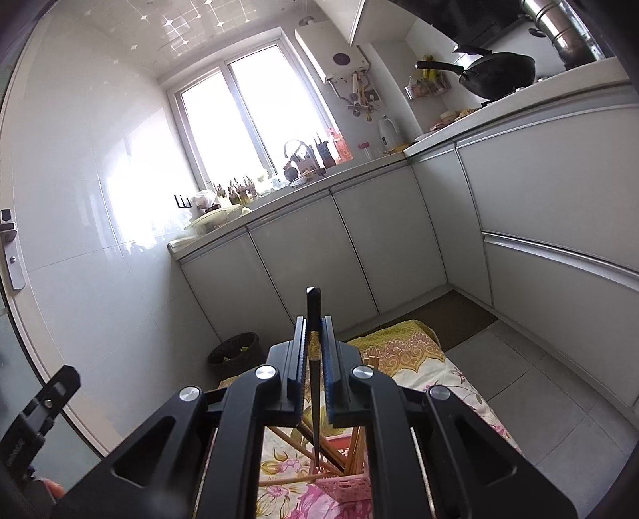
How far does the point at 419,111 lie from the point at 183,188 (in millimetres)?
1551

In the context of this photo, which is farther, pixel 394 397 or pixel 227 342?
pixel 227 342

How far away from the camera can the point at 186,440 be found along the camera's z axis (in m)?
0.048

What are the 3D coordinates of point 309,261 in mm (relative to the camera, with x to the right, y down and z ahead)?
(-25, -15, 1098)

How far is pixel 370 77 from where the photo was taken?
131.0cm

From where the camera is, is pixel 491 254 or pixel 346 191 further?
pixel 346 191

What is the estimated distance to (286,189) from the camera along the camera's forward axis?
153.8cm

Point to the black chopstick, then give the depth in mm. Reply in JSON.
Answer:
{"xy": [312, 339], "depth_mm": 117}

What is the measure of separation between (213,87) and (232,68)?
0.734ft

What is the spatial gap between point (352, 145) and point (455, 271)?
1026mm

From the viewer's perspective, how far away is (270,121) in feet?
5.149

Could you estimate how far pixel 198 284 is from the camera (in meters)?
1.107

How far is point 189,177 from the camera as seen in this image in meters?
1.553

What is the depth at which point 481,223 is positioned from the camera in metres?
0.686

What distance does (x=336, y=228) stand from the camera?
1.071 metres

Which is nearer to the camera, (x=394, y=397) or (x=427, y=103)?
(x=394, y=397)

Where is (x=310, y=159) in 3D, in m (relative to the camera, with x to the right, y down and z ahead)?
(-0.028, -0.681, 1.495)

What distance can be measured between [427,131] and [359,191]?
0.657 m
